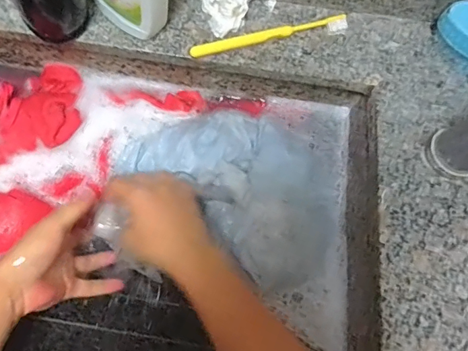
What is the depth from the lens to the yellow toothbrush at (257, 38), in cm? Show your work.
Opposite edges: (188, 53), (346, 17)
Actual size across the line of sight ≈ 17.6 cm
Size in the image = √((346 − 188)² + (53 − 17)²) = 162 px
Focal length ≈ 440 px
Distance = focal length × actual size ÷ size in the image = 440 × 17.6 ÷ 162 = 47.8 cm
